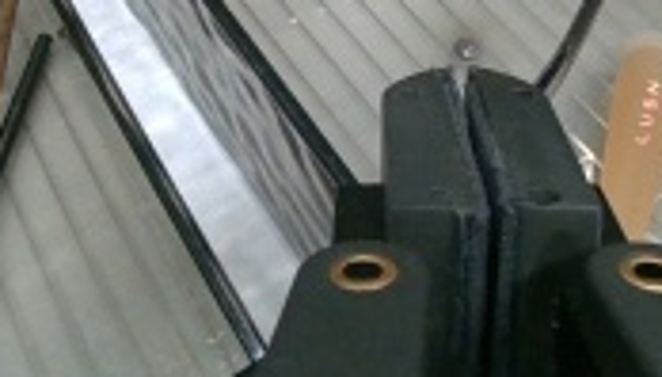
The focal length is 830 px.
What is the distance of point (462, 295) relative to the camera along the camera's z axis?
0.084 meters

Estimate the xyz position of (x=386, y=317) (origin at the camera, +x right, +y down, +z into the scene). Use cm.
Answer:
(0.5, 1.0, 6.8)

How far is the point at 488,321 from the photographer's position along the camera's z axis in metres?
0.085

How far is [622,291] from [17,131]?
0.197 m

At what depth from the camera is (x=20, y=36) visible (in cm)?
24.8

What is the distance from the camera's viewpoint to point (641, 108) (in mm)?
225

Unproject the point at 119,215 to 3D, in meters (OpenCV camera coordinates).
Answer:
(-0.053, 0.006, 0.218)

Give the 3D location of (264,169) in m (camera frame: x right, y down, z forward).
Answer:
(-0.015, -0.005, 0.195)

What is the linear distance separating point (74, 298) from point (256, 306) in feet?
0.144

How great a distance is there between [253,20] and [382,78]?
4.5cm

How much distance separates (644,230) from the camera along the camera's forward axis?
0.686 feet

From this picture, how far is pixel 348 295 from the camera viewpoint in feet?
0.234

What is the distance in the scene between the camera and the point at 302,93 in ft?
0.781

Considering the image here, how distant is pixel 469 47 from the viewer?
24.3 centimetres

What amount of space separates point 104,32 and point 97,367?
0.333ft

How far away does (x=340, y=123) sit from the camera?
0.762ft
